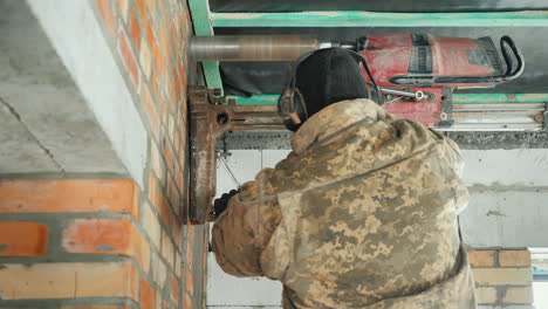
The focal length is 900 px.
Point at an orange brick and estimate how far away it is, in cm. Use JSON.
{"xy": [107, 239], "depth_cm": 174.1}
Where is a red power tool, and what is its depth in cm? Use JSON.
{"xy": [433, 71], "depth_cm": 264.4}
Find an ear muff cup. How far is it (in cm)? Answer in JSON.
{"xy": [292, 109], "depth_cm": 208.6}
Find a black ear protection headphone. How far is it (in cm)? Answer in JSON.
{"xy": [296, 98], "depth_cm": 210.3}
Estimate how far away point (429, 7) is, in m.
2.697
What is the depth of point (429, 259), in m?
1.899
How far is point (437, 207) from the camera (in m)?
1.912
